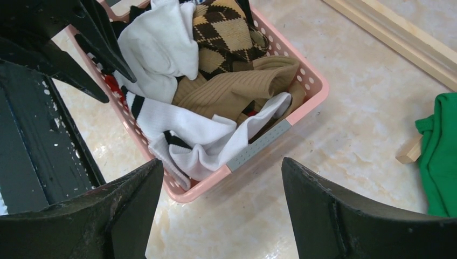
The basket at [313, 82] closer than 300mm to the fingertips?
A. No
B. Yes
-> B.
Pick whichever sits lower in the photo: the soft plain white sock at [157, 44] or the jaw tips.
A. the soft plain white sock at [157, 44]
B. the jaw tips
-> B.
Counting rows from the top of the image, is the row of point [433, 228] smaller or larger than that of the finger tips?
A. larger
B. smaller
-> A.
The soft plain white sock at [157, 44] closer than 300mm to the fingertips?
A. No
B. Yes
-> B.
